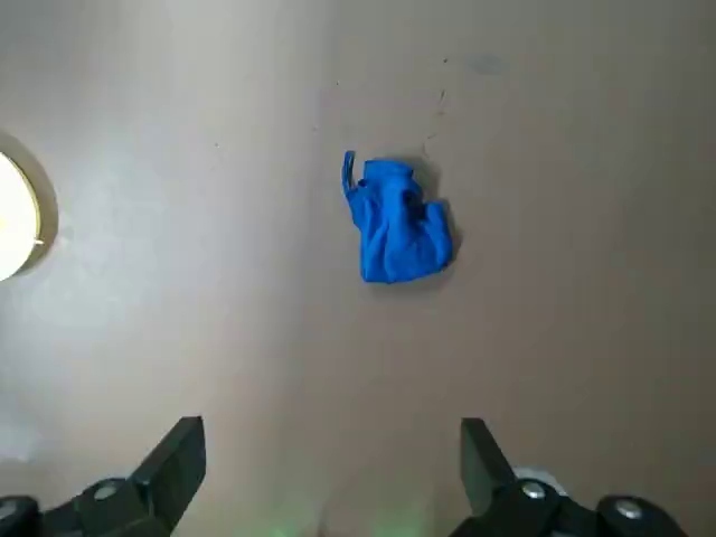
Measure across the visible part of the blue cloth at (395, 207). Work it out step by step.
True size ≈ 13.9 cm
Opposite edges: (386, 160), (411, 280)
Size in pixels = √((411 - 386)² + (280 - 160)²) = 123 px
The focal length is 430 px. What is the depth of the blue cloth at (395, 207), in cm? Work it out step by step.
Distance = focal length · true size / size in pixels = 430 · 13.9 / 123 = 48.6 cm
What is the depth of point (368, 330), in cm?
55.2
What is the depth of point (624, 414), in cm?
57.5
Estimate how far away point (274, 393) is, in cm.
57.4
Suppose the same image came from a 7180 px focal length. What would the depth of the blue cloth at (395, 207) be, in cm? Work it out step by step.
Distance = focal length · true size / size in pixels = 7180 · 13.9 / 123 = 811.4 cm
